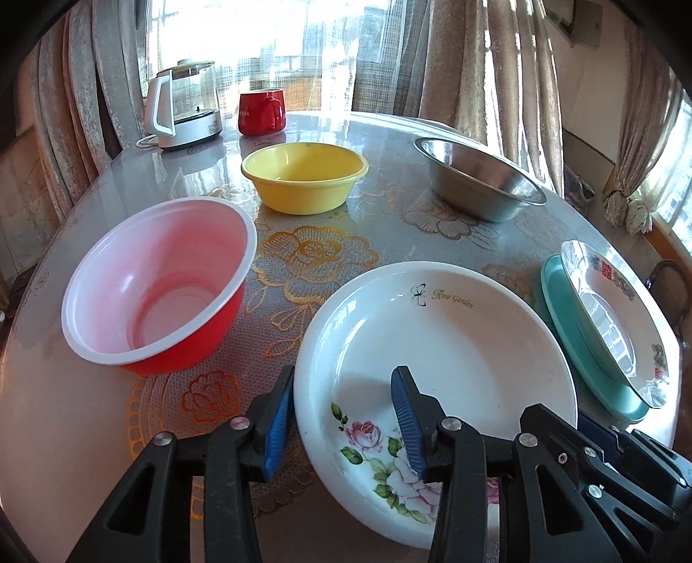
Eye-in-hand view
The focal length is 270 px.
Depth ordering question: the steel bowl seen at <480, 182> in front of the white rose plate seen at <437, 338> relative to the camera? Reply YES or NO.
NO

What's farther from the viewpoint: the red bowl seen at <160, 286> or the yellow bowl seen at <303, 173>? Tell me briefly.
Looks like the yellow bowl.

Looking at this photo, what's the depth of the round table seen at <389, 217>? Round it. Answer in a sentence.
It's 24 centimeters away.

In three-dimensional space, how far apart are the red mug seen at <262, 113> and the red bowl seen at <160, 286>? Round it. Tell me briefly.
Around 37 centimeters.

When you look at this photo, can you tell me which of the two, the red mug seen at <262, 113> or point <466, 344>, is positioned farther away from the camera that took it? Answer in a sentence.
The red mug seen at <262, 113> is further away.

